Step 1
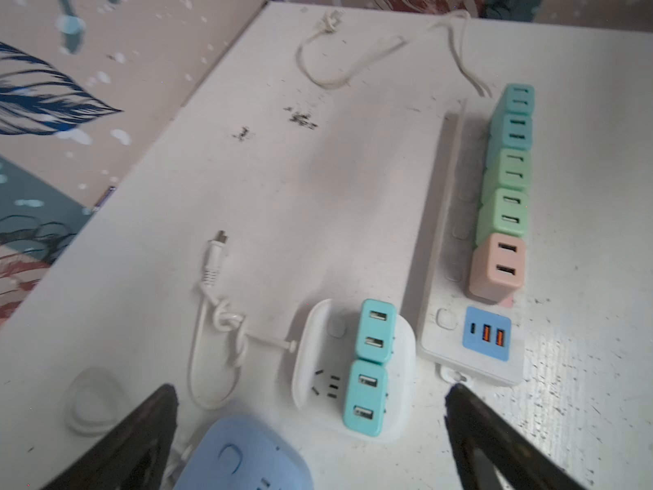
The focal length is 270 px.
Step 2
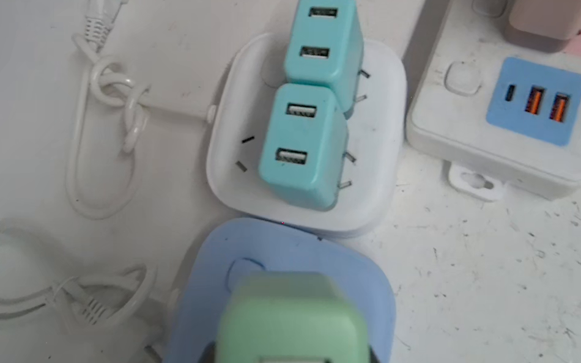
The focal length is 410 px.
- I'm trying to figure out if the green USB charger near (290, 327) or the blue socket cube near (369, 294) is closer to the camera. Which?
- The green USB charger.
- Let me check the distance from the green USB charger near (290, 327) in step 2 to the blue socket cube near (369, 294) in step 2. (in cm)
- 11.9 centimeters.
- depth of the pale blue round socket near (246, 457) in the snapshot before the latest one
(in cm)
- 21.6 centimeters.
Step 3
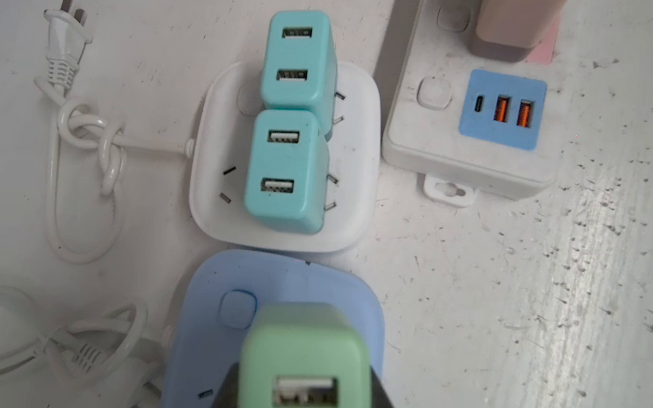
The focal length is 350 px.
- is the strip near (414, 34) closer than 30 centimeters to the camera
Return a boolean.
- True
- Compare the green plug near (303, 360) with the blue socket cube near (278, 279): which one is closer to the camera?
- The green plug.
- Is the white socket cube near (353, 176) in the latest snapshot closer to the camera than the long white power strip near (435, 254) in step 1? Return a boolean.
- True
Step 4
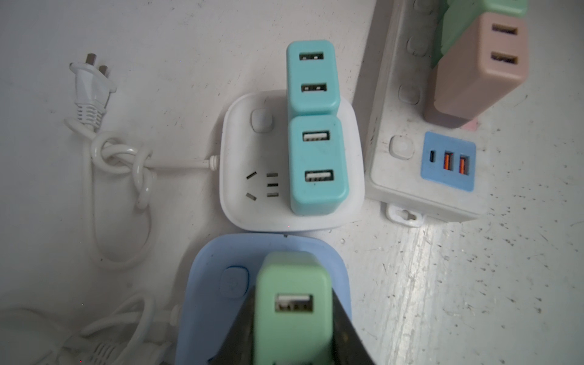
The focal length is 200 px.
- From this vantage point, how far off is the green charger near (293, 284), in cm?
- 7.1 centimeters.
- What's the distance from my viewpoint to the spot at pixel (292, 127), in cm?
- 9.7 centimeters.
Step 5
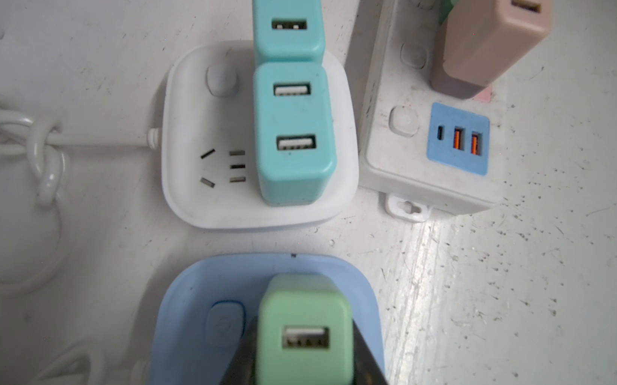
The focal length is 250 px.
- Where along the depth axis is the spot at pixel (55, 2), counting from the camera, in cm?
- 16.0 centimeters.
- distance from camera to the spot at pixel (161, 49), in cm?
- 16.2 centimeters.
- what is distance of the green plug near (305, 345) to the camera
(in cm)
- 7.1 centimeters.
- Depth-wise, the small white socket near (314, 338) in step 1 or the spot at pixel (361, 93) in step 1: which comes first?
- The small white socket near (314, 338) in step 1.
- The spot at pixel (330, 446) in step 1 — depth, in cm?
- 23.9 centimeters.
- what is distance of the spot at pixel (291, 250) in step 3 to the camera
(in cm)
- 17.2 centimeters.
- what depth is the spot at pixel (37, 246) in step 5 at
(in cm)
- 13.1 centimeters.
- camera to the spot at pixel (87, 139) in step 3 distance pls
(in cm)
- 22.7 centimeters.
